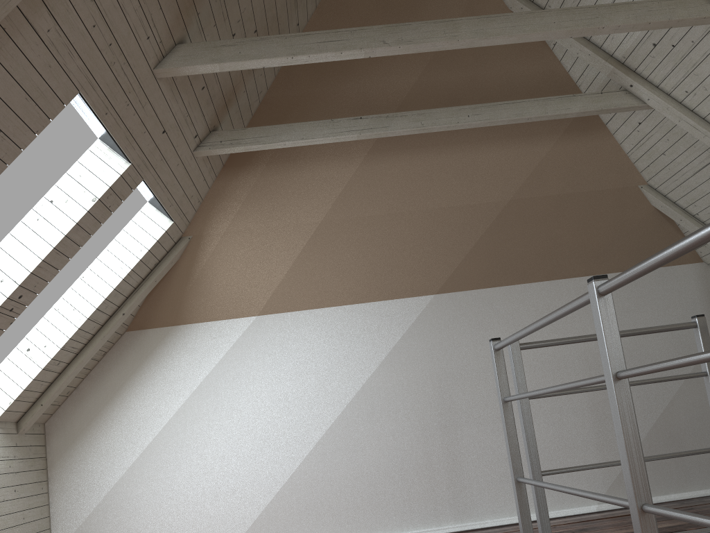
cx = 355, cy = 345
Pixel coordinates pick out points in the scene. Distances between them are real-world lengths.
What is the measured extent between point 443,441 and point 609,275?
4.45 ft

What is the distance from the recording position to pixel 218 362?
3.35 m

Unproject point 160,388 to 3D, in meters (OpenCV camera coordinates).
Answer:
(-1.06, 0.23, 3.32)

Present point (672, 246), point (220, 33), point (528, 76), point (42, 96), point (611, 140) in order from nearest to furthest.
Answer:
point (672, 246)
point (42, 96)
point (220, 33)
point (528, 76)
point (611, 140)

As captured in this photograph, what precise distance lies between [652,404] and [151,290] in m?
2.82

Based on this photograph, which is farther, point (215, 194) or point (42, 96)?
point (215, 194)

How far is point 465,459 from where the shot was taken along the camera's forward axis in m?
3.32

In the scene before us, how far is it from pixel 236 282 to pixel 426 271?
1041 mm

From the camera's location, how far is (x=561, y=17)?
215 centimetres

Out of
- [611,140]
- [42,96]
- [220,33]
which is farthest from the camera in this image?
[611,140]

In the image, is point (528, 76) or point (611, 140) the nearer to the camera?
point (528, 76)

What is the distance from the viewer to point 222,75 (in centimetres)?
245

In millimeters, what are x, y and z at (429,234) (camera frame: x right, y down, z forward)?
(401, -600, 3281)

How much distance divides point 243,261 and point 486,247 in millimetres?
1322

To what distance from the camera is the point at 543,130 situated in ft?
10.1

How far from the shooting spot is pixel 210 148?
2661 millimetres

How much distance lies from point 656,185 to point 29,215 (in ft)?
9.87

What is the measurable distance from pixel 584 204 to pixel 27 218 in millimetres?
2681

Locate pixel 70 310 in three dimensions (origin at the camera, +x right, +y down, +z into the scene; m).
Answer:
(-1.34, -0.17, 2.87)

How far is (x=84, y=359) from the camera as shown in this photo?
3.05 meters

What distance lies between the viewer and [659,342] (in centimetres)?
346

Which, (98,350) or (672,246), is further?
(98,350)

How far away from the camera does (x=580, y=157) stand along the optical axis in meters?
3.17
